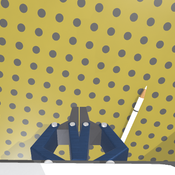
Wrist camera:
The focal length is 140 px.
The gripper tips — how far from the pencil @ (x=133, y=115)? 10.7 cm.
